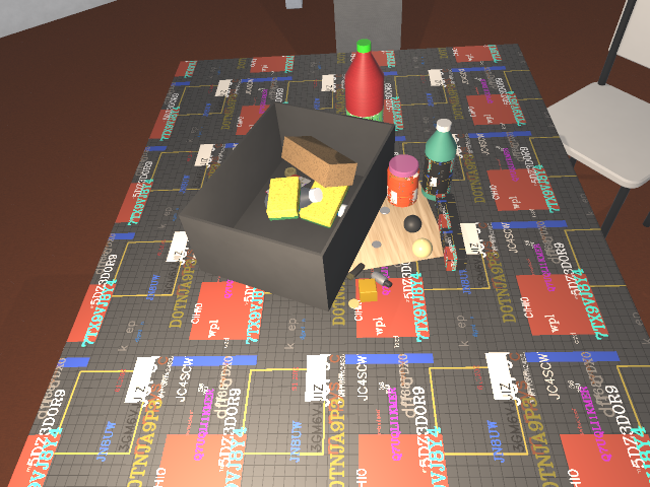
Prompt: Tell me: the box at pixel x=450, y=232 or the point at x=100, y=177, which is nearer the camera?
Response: Going with the box at pixel x=450, y=232.

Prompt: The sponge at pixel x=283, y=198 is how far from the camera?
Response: Close to 40.2 inches.

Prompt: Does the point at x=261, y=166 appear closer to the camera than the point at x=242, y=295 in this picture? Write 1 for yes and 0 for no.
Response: 0

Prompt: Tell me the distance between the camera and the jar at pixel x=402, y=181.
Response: The camera is 44.3 inches from the jar at pixel x=402, y=181.

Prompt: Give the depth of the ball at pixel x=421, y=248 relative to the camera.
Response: Its depth is about 41.7 inches.

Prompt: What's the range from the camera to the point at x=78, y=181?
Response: That's 98.5 inches.

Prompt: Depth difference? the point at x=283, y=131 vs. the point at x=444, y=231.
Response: It's 7.2 inches deeper.

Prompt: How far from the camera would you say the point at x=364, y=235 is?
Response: 44.1 inches from the camera.

